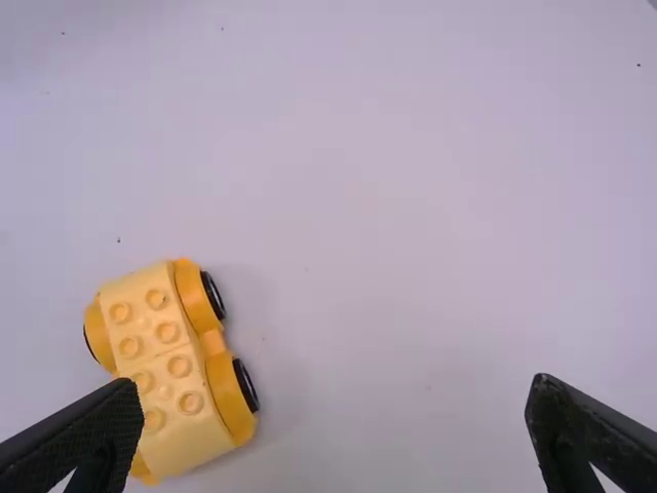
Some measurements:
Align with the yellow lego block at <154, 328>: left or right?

left

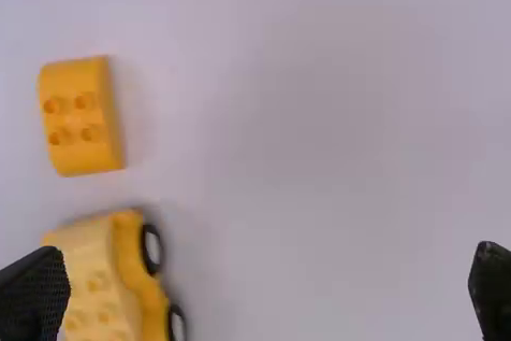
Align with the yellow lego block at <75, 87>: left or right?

left

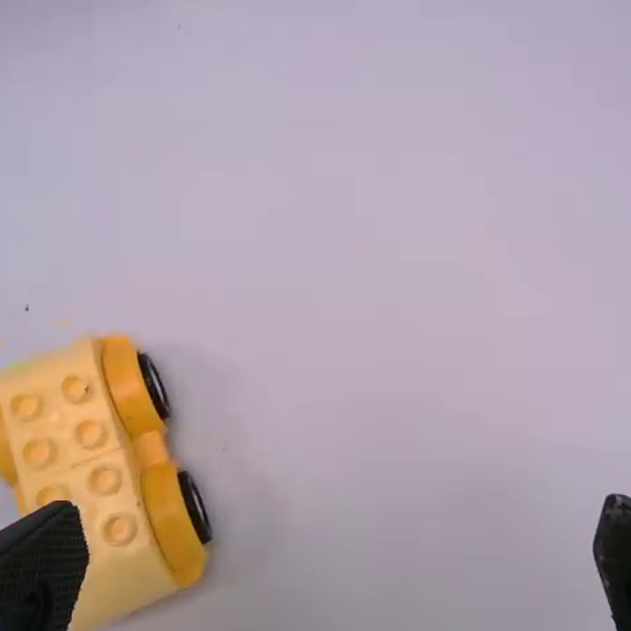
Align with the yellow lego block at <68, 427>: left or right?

left

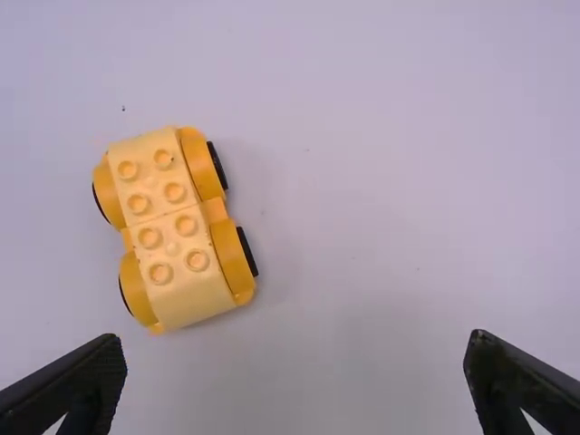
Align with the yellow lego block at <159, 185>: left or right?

left

